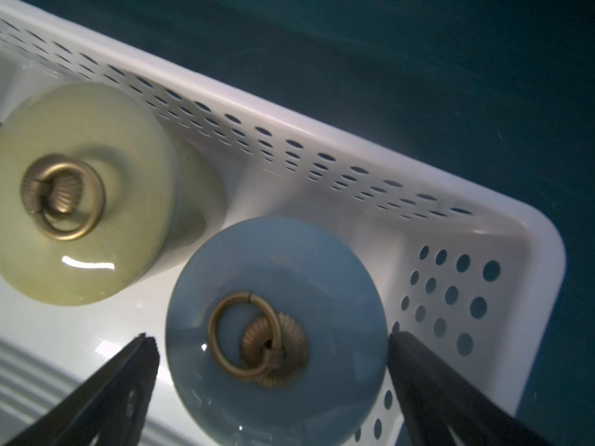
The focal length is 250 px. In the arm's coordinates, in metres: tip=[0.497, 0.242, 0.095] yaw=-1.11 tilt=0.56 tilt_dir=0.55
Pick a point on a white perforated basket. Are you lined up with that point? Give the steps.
White perforated basket: at (479, 327)
Where the gripper would land: (268, 356)
Error right in the image ≈ 0.085 m
Error up in the image ≈ 0.008 m
Image right, in the arm's axes = (cos(yaw), sin(yaw)) = (cos(-1.11), sin(-1.11)) = (0.445, -0.896)
Image up, in the arm's axes = (-sin(yaw), cos(yaw)) = (0.896, 0.445)
Move = error right · image right + error up · image up = 0.085 · (0.445, -0.896) + 0.008 · (0.896, 0.445) = (0.045, -0.073) m
New position = tip + move = (0.497, 0.242) + (0.045, -0.073) = (0.542, 0.169) m
Length of the move = √(0.045² + (-0.073)²) = 0.086 m
Lined up (within 0.02 m)? 0.086 ≥ 0.02, so no
